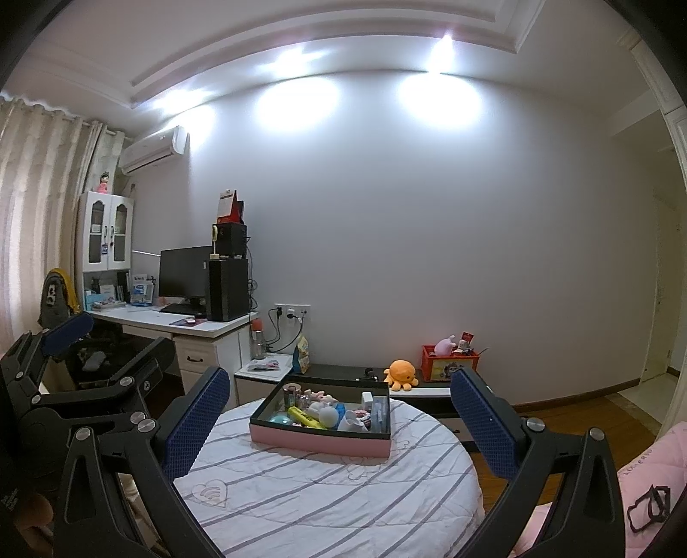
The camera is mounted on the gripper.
### What's the z-distance of the point at x=226, y=447 from the camera?
0.4 meters

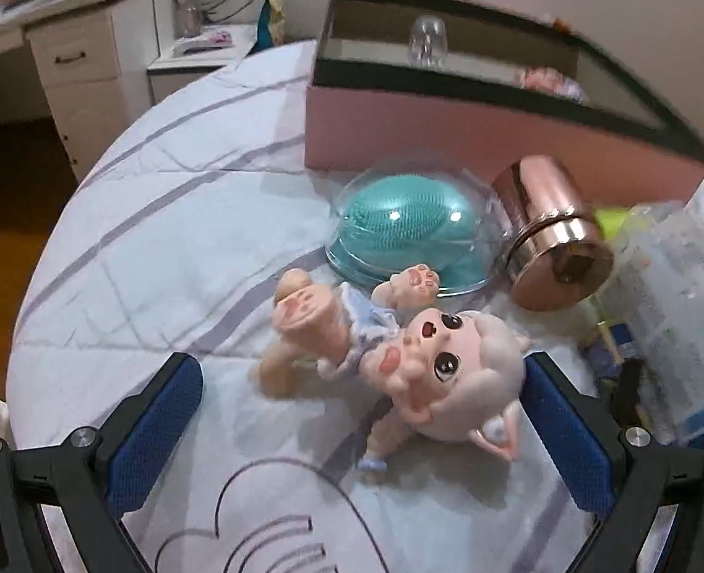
### What's the z-distance of the point at x=140, y=344 from the camera?
0.1 meters

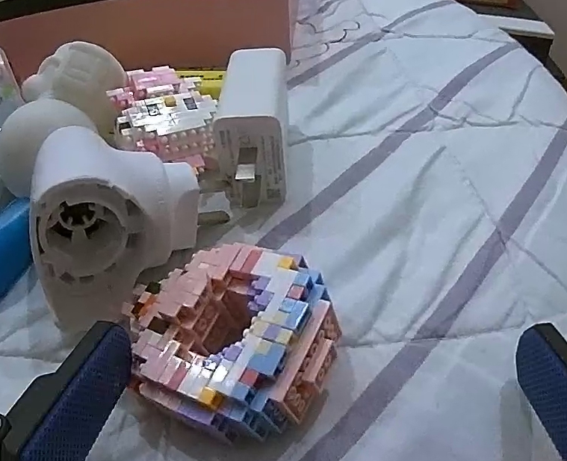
### What's the z-distance of the point at x=276, y=384 from the camera?
0.1 meters

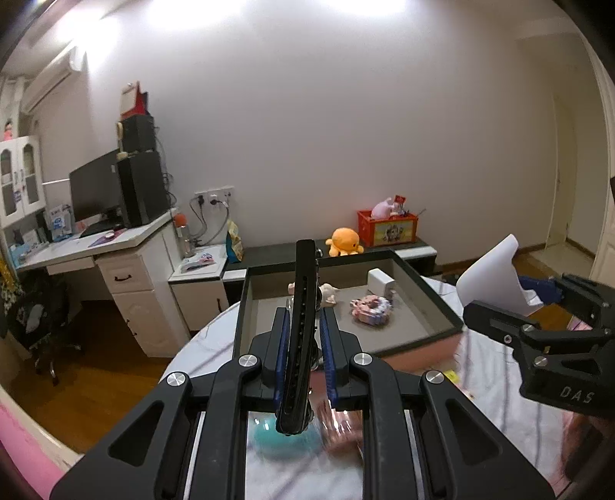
### What's the z-distance of the point at x=149, y=208 from the camera?
1.0 meters

